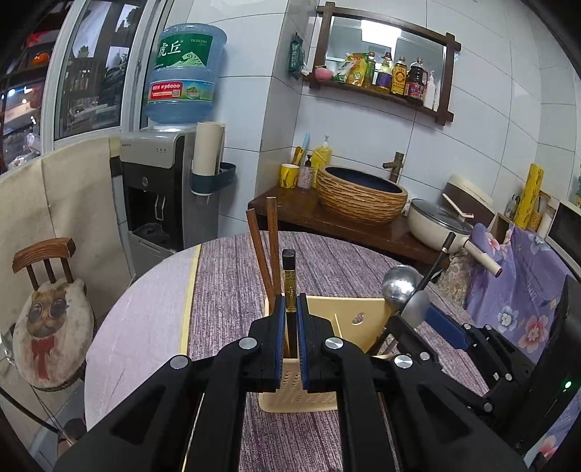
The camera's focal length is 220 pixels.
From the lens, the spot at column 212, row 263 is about 454 millimetres away.
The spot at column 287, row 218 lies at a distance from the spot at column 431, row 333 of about 584 millimetres.
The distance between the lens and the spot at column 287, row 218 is 785 millimetres.
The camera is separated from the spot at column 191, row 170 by 644 millimetres.
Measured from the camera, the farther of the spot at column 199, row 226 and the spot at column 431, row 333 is the spot at column 199, row 226.
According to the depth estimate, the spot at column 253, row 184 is 839 millimetres from the camera.
